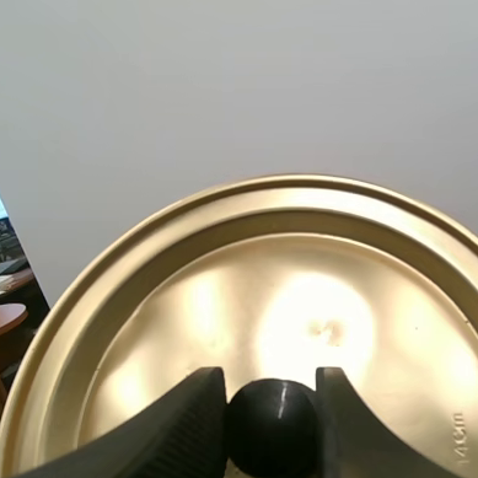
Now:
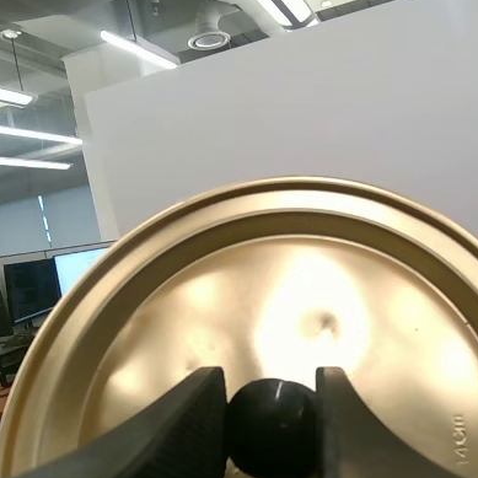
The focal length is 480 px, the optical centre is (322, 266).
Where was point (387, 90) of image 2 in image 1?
out of view
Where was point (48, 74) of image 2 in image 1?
out of view
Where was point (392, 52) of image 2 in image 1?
out of view
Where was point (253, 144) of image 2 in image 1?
[148, 40]
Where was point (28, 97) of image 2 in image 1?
out of view
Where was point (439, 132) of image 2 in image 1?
[380, 28]
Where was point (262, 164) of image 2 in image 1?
[161, 67]
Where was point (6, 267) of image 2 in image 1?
out of view
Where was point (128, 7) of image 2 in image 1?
out of view
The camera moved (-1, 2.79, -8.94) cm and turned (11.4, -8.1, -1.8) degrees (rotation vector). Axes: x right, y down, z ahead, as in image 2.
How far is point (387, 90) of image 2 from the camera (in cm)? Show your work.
In image 1: out of view, so can't triangulate
Depth ≈ 61.4 cm
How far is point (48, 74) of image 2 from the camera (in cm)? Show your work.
In image 1: out of view, so can't triangulate
Depth ≈ 346.5 cm
